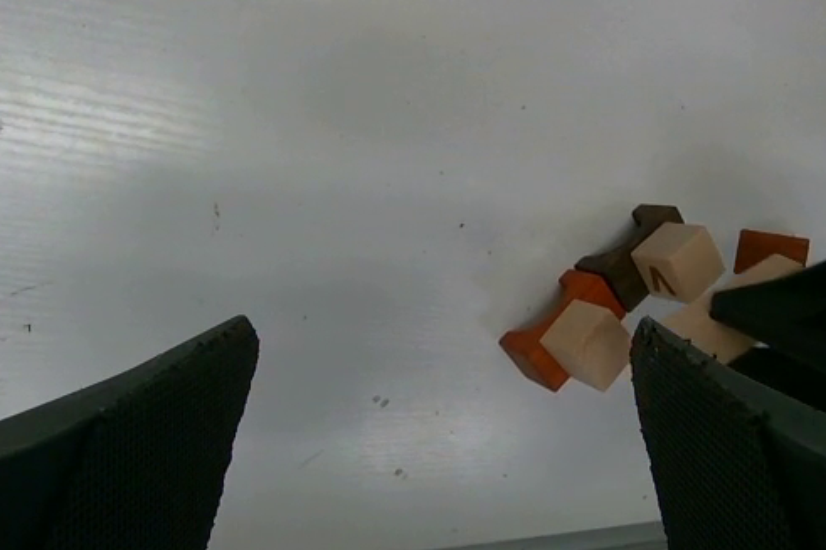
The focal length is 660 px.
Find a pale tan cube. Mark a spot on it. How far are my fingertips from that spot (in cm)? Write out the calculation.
Where the fingertips would meet: pixel (438, 327), depth ≈ 14.9 cm
Pale tan cube: pixel (587, 338), depth ≈ 31.0 cm
Ahead = object depth − fingertip depth = 31.0 − 14.9 = 16.1 cm
Right of the fingertips ≈ 6.3 cm
Down from the fingertips ≈ 2.4 cm
Total distance = √(ahead² + right² + down²) = √(16.1² + 6.3² + 2.4²) = 17.5 cm
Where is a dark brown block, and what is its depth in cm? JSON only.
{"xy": [613, 264], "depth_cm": 35.3}
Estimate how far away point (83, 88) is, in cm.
25.9
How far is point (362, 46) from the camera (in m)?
0.31
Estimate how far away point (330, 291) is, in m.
0.31
